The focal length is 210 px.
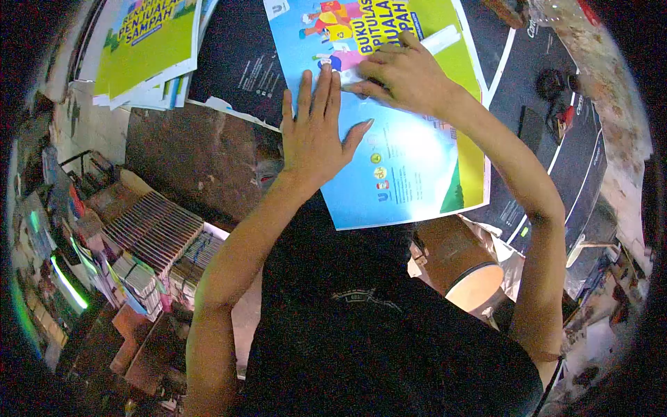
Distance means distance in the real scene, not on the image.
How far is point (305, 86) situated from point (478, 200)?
36.9 centimetres

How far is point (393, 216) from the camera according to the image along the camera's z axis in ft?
1.233

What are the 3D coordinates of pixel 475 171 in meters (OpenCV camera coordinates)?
(0.256, -0.066, 0.318)

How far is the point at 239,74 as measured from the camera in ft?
0.847

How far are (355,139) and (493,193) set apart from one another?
0.305 metres

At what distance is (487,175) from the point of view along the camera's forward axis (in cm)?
32.4

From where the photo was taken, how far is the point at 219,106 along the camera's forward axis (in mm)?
278

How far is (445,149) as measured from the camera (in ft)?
1.003

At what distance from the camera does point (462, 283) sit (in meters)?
0.813

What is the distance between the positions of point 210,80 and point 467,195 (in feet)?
1.622

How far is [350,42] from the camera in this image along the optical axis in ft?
0.783

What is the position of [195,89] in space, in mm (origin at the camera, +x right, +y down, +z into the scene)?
(-232, -199, 262)

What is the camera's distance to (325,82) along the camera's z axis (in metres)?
0.259

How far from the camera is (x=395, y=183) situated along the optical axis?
339 mm

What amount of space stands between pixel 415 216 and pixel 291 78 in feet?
1.024

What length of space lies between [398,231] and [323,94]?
0.980 feet

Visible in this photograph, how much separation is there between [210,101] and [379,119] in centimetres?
27.3

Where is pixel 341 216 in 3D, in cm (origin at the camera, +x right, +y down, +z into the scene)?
(1.4, 1.5, 38.5)
